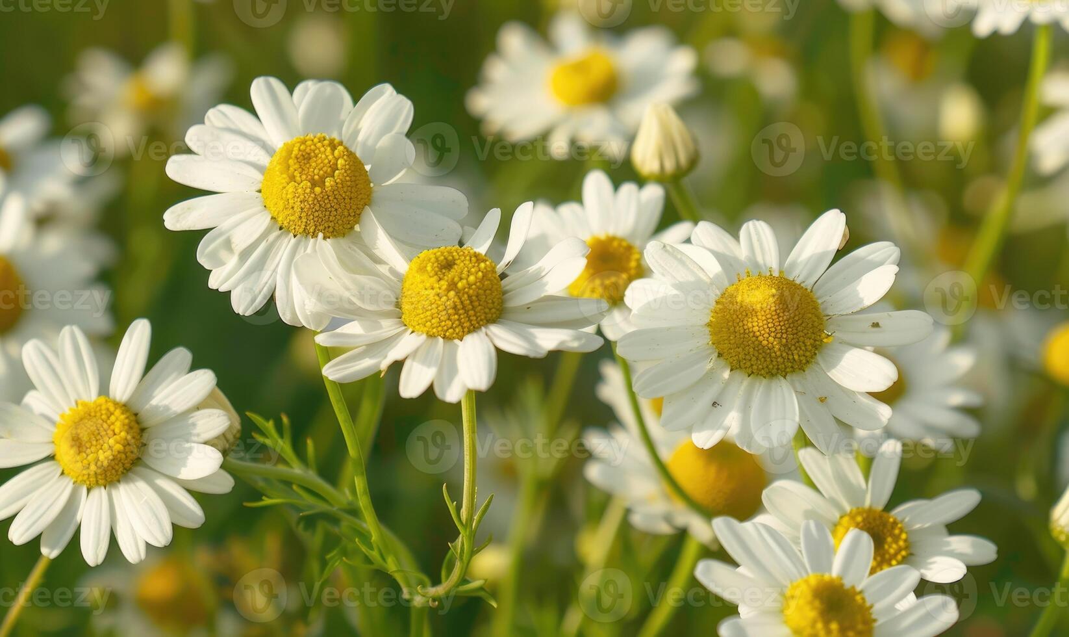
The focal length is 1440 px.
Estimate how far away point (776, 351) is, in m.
0.10
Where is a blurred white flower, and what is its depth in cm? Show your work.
Location: (578, 82)
Edges: (467, 95), (691, 69)
Size in the image = sqrt((691 - 467)**2 + (95 - 69)**2) = 226 px
Real size ~ 2.5 cm
Depth = focal length * real size / size in the image = 1440 * 2.5 / 226 = 15.9 cm
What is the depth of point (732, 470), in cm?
11.9
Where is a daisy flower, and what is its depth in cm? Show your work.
Location: (767, 334)
Edges: (621, 338), (929, 332)
Size in the image = sqrt((929 - 621)**2 + (338 - 332)**2) = 308 px
Real size ~ 2.2 cm
Depth = focal length * real size / size in the image = 1440 * 2.2 / 308 = 10.3 cm
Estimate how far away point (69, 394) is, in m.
0.11
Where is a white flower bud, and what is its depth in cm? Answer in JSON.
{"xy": [663, 145], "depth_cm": 12.0}
